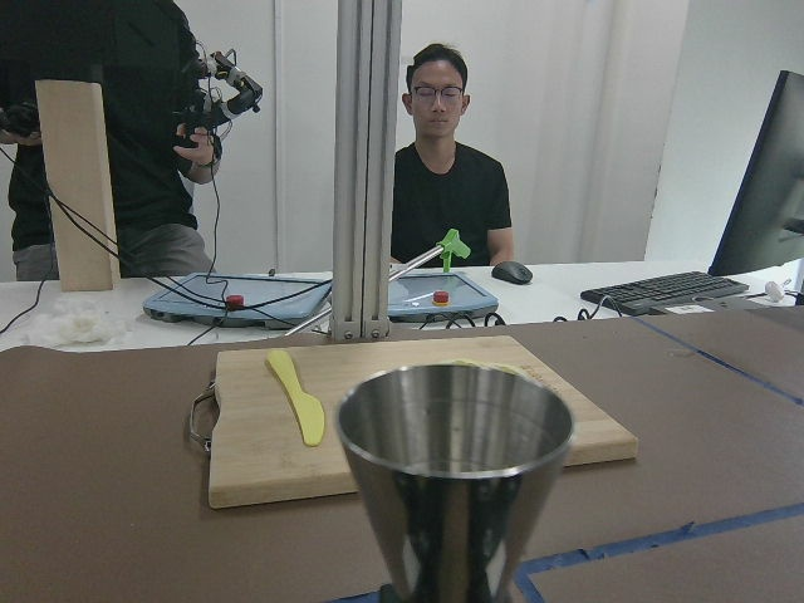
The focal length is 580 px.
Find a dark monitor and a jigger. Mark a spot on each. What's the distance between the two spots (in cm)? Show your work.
Dark monitor: at (763, 235), depth ≈ 98.3 cm
Jigger: at (461, 476), depth ≈ 14.5 cm
Difference in the image plane ≈ 61.5 cm
Depth difference = 98.3 - 14.5 = 83.8 cm
Total distance = sqrt(difference in the image plane^2 + depth difference^2) = sqrt(61.5^2 + 83.8^2) = 103.9 cm
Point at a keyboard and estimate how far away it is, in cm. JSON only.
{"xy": [685, 288], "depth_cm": 132.2}
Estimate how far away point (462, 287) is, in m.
1.211
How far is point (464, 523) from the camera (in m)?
0.149
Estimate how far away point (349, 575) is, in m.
0.337
